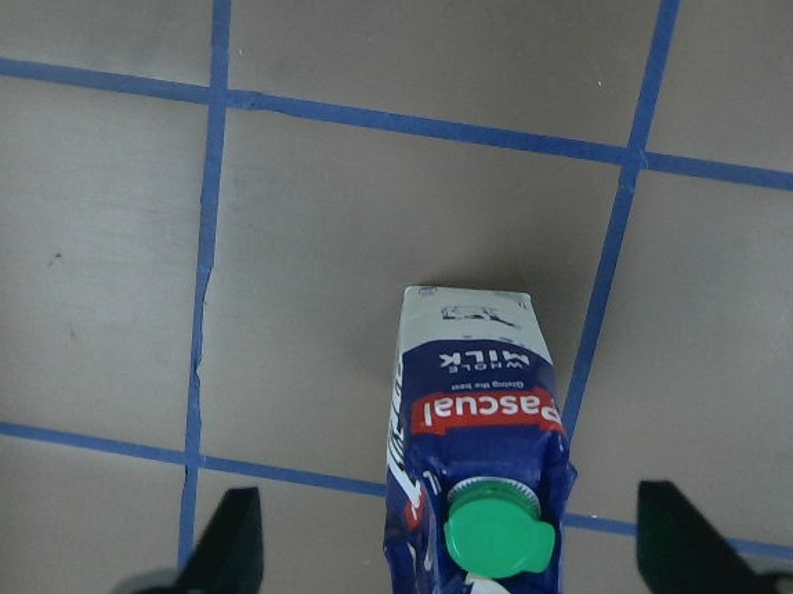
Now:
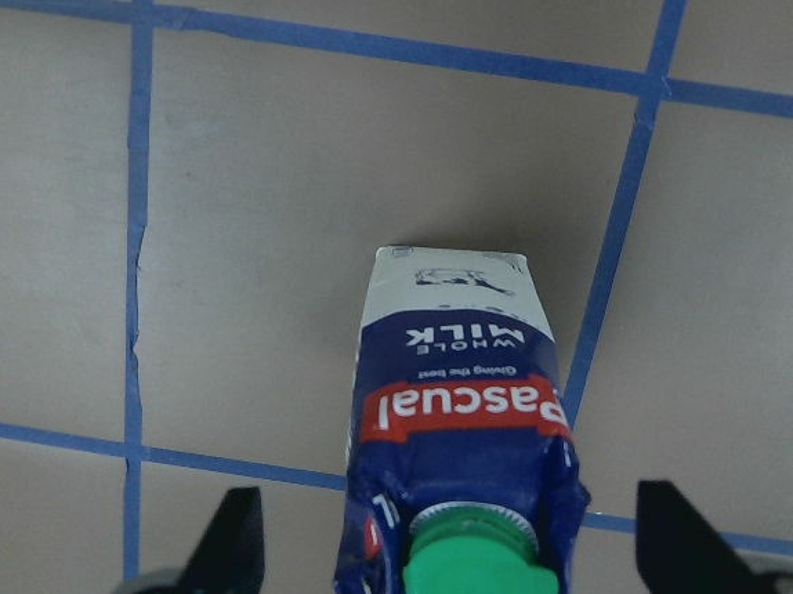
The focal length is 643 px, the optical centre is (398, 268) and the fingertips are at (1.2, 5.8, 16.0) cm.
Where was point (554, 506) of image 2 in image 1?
[552, 480]
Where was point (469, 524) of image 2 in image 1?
[491, 492]
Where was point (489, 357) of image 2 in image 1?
[503, 374]
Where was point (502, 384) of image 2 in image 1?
[513, 394]
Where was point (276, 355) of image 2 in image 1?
[319, 377]
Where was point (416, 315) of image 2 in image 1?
[445, 343]
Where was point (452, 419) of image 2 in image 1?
[478, 418]
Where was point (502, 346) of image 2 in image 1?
[512, 367]
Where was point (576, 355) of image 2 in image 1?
[573, 378]
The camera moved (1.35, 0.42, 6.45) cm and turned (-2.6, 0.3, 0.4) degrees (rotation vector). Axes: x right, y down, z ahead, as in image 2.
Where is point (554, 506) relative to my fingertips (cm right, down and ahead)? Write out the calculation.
Same point in image 1: (552, 480)
Lens distortion: small
Corrected for the turn = (552, 480) rotated by (2.6, -0.3, -0.4) degrees = (548, 447)
Disparity in y = 447 − 506 = -59 px
Pixels from centre = 447 − 268 = 179 px
Depth = (focal length × move down − pixels from centre × move ahead) ÷ disparity = (643 × 0.42 − 179 × 6.45) ÷ (-59) = (270.06 − 1154.55) ÷ (-59) = -884.49 ÷ (-59) = 15.0 cm
Right of the camera = (x − centre x) × depth ÷ focal length = (554 − 398) × 15.0 ÷ 643 = 3.6 cm
Down from the camera = (y − centre y) × depth ÷ focal length = (506 − 268) × 15.0 ÷ 643 = 5.6 cm
Offset = (right, down, depth) − fingertips = (3.6, 5.6, 15.0) − (1.2, 5.8, 16.0) = (2.4, -0.2, -1.0) cm
If I closed now, would that point be between the fingertips? maybe
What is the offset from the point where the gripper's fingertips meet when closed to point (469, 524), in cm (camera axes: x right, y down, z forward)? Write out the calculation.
Same point in image 1: (491, 492)
Lens distortion: small
Corrected for the turn = (491, 492) rotated by (2.6, -0.3, -0.4) degrees = (488, 459)
Disparity in y = 459 − 524 = -65 px
Pixels from centre = 459 − 268 = 191 px
Depth = (focal length × move down − pixels from centre × move ahead) ÷ disparity = (643 × 0.42 − 191 × 6.45) ÷ (-65) = (270.06 − 1231.95) ÷ (-65) = -961.89 ÷ (-65) = 14.8 cm
Right of the camera = (x − centre x) × depth ÷ focal length = (469 − 398) × 14.8 ÷ 643 = 1.6 cm
Down from the camera = (y − centre y) × depth ÷ focal length = (524 − 268) × 14.8 ÷ 643 = 5.9 cm
Offset = (right, down, depth) − fingertips = (1.6, 5.9, 14.8) − (1.2, 5.8, 16.0) = (0.4, 0.1, -1.2) cm
If I closed now, would that point be between the fingertips? yes
